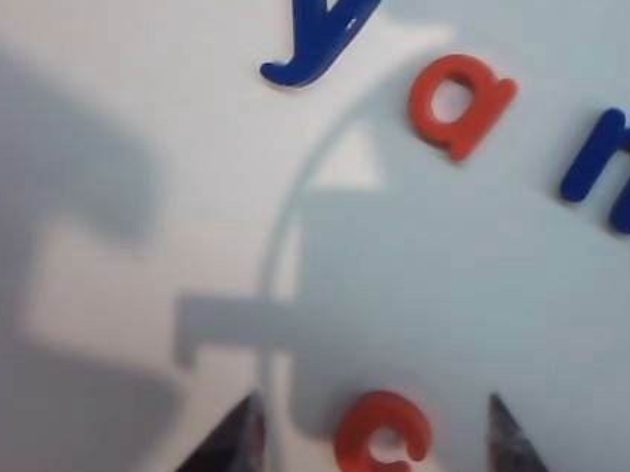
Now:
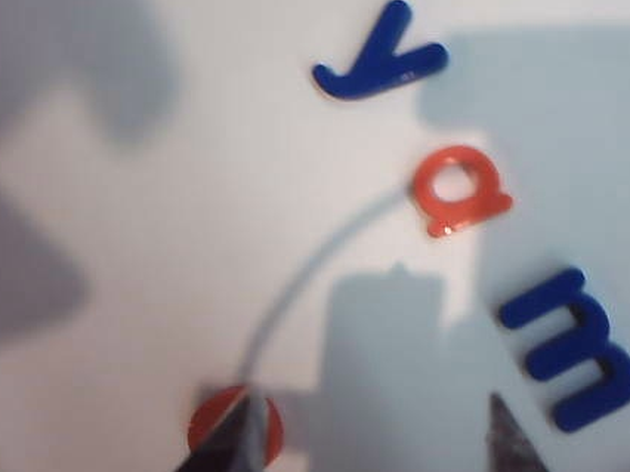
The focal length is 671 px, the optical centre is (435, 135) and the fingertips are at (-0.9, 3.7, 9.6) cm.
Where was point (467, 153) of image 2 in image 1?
[451, 62]
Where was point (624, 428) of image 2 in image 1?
out of view
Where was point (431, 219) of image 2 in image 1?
[448, 146]
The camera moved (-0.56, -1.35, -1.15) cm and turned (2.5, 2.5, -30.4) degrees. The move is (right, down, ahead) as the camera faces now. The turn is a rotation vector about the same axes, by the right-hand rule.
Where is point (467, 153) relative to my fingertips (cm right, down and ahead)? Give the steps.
In image 1: (451, 62)
Lens distortion: small
Corrected for the turn = (451, 62) rotated by (-2.5, -2.5, 30.4) degrees = (450, 101)
Parallax in y = 101 - 153 = -52 px
Pixels from centre = 101 - 135 = -34 px
Depth = (focal length · move down - pixels from centre · move ahead) / parallax = (671 · (-1.35) - (-34) · (-1.15)) / (-52) = (-905.85 - 39.1) / (-52) = -944.95 / (-52) = 18.2 cm
Right of the camera = (x - centre x) · depth / focal length = (467 - 435) · 18.2 / 671 = 0.9 cm
Down from the camera = (y - centre y) · depth / focal length = (153 - 135) · 18.2 / 671 = 0.5 cm
From the fingertips = (right, down, depth) - fingertips = (0.9, 0.5, 18.2) - (-0.9, 3.7, 9.6) = (1.8, -3.2, 8.6) cm
Between the fingers? no
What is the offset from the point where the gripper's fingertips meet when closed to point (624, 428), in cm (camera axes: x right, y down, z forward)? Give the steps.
In image 1: out of view, so can't triangulate
Depth by eye ≈ 16.5 cm
Right of the camera = (x - centre x) · depth / focal length = (624 - 435) · 16.5 / 671 = 4.6 cm
Down from the camera = (y - centre y) · depth / focal length = (428 - 135) · 16.5 / 671 = 7.2 cm
From the fingertips = (right, down, depth) - fingertips = (4.6, 7.2, 16.5) - (-0.9, 3.7, 9.6) = (5.5, 3.5, 6.9) cm
Between the fingers? no
